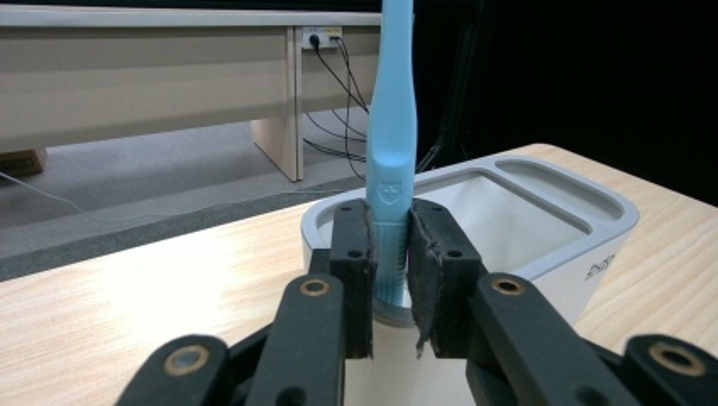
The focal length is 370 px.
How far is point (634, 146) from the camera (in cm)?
94.9
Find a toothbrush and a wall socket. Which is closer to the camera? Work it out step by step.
Toothbrush: pixel (392, 117), depth ≈ 9.2 cm
Wall socket: pixel (327, 32), depth ≈ 133.3 cm
Depths: 9.2 < 133.3
Closer: toothbrush
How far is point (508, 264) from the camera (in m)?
0.205
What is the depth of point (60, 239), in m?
1.279
